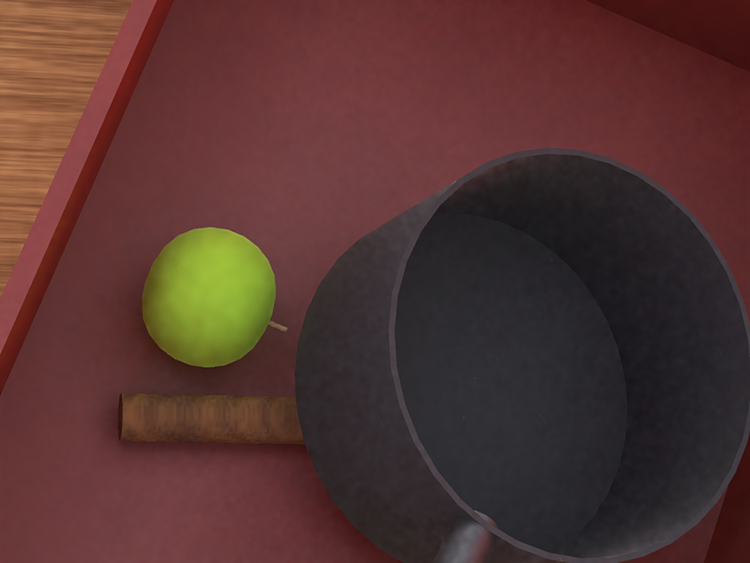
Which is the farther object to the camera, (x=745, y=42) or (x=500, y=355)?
(x=745, y=42)

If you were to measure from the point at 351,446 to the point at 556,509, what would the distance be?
0.481ft

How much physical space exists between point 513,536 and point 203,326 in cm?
19.2

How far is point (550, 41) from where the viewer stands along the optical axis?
1.304 meters

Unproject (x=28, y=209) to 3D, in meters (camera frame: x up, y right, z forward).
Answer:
(0.038, -0.184, 1.218)

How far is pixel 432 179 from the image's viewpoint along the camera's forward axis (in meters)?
1.266

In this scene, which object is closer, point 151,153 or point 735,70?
point 151,153

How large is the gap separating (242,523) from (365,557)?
6.7 centimetres

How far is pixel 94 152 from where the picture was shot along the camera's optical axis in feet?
3.622

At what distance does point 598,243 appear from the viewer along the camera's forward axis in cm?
119.3

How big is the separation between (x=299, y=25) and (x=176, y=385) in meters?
0.218

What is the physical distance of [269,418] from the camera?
118.4 centimetres

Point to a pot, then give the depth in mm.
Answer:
(528, 369), 1202 mm

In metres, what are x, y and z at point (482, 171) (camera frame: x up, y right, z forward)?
(0.052, 0.051, 1.085)

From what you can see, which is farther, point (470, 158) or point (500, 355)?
point (470, 158)

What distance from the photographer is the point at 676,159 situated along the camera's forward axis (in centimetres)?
130.0

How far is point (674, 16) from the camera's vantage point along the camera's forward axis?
1296 millimetres

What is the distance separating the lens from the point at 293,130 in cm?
125.7
